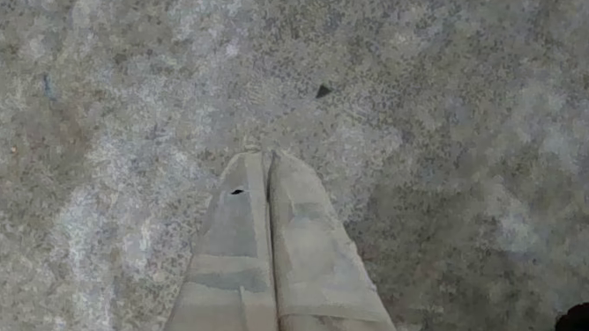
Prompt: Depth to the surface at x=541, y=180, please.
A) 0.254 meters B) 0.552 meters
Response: B

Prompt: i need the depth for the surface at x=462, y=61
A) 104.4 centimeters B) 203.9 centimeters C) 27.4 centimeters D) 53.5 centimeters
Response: D

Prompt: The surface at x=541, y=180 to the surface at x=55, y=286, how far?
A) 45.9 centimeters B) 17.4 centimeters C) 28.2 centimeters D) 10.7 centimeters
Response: A

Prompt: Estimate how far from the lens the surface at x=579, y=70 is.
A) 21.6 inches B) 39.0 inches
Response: A

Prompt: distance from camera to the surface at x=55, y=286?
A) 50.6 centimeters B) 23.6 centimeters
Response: A

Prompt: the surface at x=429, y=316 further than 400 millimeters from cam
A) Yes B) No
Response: A

